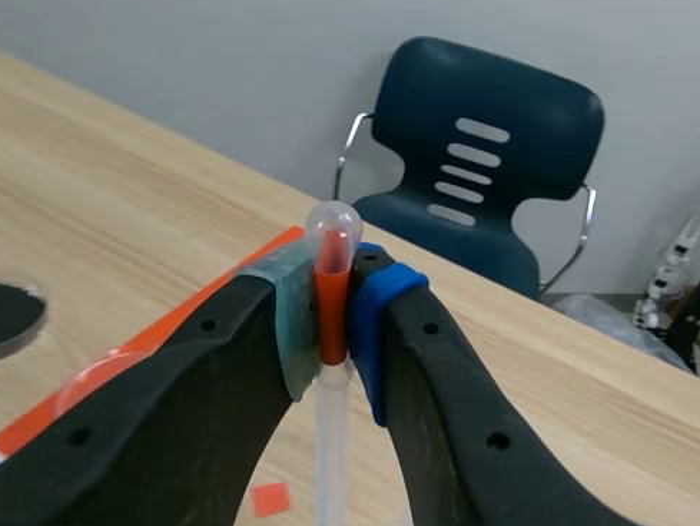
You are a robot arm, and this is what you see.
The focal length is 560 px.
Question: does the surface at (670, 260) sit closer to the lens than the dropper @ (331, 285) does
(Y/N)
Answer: N

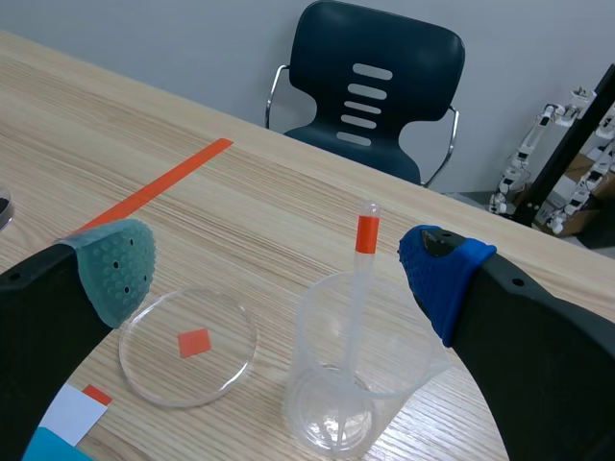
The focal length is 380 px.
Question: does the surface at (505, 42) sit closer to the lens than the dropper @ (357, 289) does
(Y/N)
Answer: N

